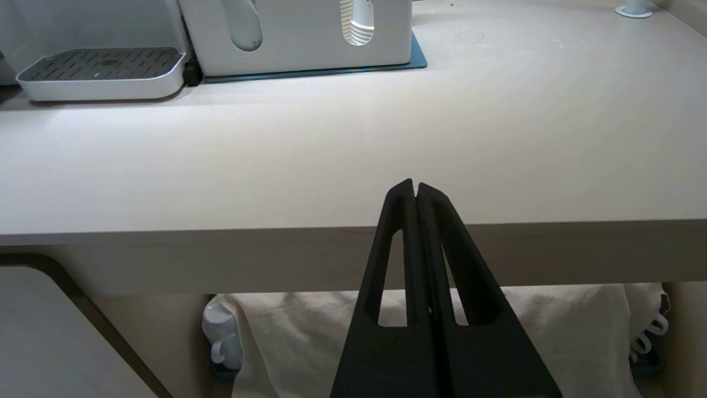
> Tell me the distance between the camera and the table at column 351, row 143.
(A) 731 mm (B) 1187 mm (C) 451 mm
C
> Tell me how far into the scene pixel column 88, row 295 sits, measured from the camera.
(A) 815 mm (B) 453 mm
B
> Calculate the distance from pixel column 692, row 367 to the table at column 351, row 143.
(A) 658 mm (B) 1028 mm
A
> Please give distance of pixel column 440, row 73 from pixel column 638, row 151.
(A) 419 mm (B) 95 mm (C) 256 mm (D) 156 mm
C
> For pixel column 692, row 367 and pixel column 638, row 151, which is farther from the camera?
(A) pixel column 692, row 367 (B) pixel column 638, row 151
A
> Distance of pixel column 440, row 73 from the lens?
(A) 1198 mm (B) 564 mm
B
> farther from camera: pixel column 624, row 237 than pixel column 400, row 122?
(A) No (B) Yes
A
